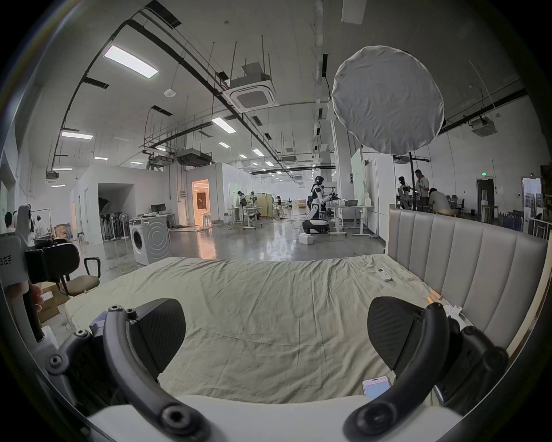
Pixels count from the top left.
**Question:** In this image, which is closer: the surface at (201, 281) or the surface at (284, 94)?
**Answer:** surface at (201, 281)

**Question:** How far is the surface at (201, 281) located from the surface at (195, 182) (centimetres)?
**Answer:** 768

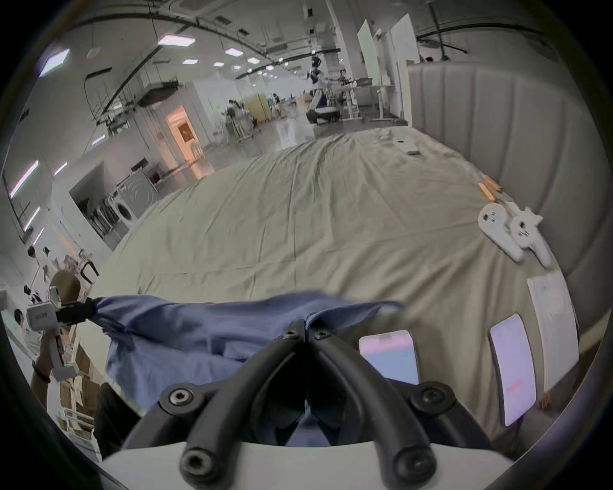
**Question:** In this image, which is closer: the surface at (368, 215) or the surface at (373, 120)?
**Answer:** surface at (368, 215)

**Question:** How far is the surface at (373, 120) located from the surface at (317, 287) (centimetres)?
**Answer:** 377

